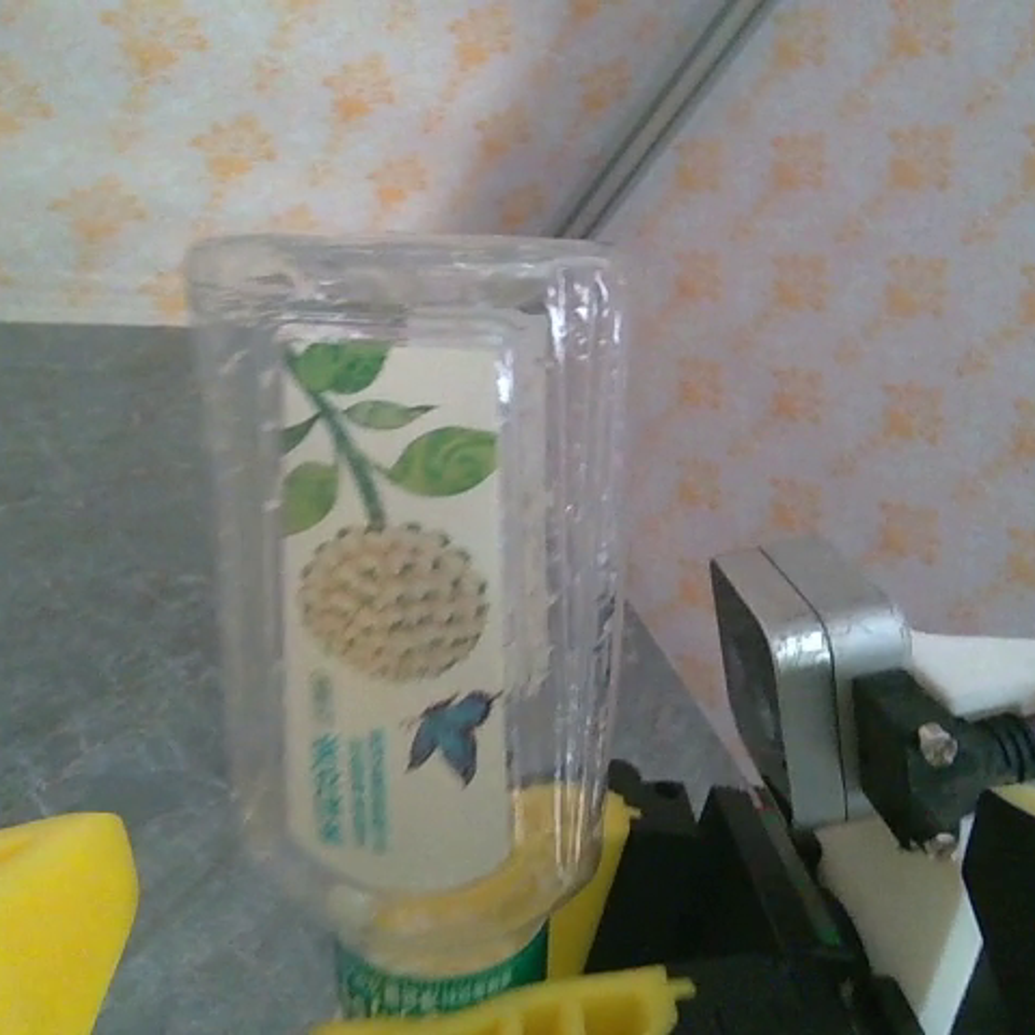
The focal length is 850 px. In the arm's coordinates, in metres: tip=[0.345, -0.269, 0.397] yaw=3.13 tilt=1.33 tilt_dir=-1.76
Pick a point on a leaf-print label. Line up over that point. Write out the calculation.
Leaf-print label: pixel (412, 647)
Going straight down, the gripper lands at: (385, 940)
Offset right in the picture ≈ -0.017 m (measured parallel to the ground, though from here the point appears right of the landing spot)
Offset up in the picture ≈ 0.021 m
Picture right, in the arm's axes = (cos(yaw), sin(yaw)) = (cos(3.13), sin(3.13)) = (-1.000, 0.012)
Picture up, in the arm's axes = (-sin(yaw), cos(yaw)) = (-0.012, -1.000)
Move = offset right * picture right + offset up * picture up = -0.017 * (-1.000, 0.012) + 0.021 * (-0.012, -1.000) = (0.017, -0.021) m
Target = tip + move = (0.345, -0.269) + (0.017, -0.021) = (0.362, -0.290) m
Distance to move = sqrt(0.017^2 + (-0.021)^2) = 0.027 m
Already lined up (within 0.02 m)? 0.027 >= 0.02, so no
